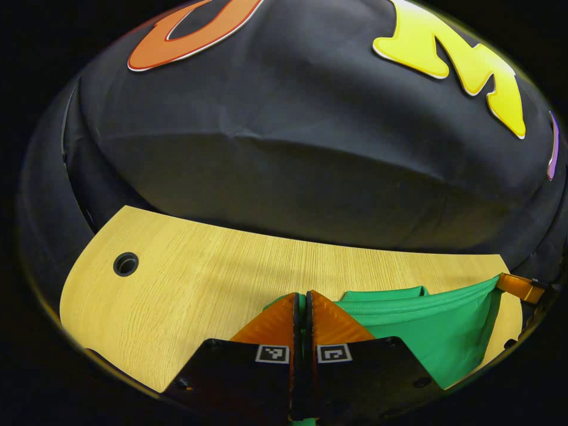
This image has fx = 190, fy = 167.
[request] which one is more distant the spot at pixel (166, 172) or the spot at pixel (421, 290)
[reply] The spot at pixel (166, 172) is further.
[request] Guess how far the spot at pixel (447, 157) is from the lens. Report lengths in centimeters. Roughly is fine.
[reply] Its depth is about 17 cm.
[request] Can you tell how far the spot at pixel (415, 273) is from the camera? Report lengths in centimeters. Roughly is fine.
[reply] About 25 cm from the camera.
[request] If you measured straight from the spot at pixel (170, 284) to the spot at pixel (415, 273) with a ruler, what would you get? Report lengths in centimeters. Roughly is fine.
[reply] ~38 cm
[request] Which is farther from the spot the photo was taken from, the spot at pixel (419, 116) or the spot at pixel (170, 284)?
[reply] The spot at pixel (170, 284) sits farther back.
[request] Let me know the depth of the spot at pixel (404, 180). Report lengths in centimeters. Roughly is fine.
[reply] Depth: 21 cm.
